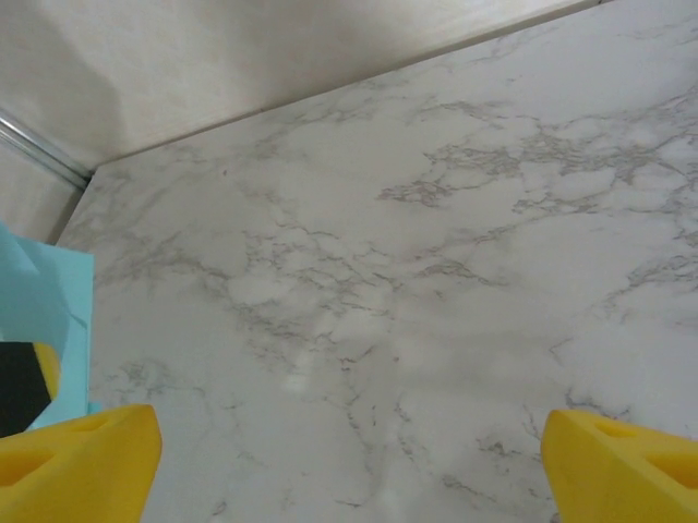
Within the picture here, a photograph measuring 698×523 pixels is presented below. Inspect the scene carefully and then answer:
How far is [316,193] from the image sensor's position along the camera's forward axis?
41.8cm

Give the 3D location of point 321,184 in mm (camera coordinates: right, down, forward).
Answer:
(-27, -79, 421)

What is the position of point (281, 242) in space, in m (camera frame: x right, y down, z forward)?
(-0.064, -0.022, 0.409)

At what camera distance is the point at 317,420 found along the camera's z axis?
0.991 feet

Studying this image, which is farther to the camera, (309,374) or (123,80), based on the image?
(123,80)

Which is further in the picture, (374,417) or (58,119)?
(58,119)

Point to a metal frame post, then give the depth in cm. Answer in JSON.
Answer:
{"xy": [38, 147], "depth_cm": 69.6}

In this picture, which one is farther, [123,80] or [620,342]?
[123,80]

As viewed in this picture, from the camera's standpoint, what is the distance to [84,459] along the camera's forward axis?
0.070 metres

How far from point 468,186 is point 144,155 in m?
0.524

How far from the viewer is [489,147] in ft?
1.133

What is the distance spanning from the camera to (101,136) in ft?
2.161

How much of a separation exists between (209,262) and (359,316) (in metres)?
0.199

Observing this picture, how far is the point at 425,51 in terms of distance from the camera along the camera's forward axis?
1.451 feet

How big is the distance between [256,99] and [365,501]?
46.6cm

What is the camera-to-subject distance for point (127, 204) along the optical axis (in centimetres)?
60.2

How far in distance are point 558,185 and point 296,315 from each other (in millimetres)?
222

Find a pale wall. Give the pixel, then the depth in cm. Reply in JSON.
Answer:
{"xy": [218, 55], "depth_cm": 48.7}

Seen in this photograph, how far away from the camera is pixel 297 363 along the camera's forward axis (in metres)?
0.333
